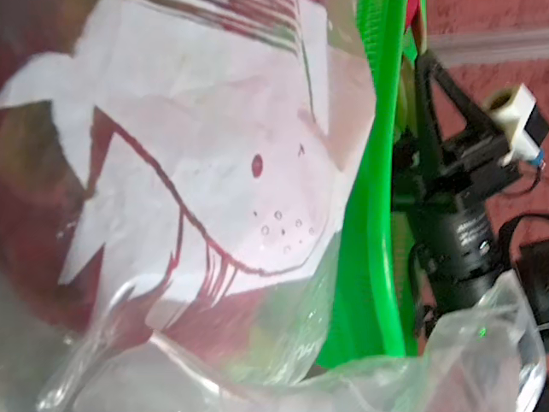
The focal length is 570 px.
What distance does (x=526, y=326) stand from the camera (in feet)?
1.43

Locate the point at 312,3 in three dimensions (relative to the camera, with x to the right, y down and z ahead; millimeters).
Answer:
(9, -50, 152)

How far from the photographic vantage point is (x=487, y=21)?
821 mm

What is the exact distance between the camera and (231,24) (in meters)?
0.12

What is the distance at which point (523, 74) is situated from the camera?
34.20 inches

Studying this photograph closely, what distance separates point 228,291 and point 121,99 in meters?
0.05

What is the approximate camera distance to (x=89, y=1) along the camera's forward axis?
10.2cm

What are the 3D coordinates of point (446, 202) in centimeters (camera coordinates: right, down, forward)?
(11.4, -0.4, 42.2)

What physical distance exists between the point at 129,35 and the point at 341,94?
75mm

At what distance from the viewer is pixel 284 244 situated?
139 millimetres

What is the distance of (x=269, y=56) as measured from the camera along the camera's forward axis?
0.440 feet

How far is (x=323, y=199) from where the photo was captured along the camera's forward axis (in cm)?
15.4

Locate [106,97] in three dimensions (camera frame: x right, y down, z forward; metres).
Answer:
(-0.032, -0.019, 0.104)

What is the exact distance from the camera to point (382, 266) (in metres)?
0.30
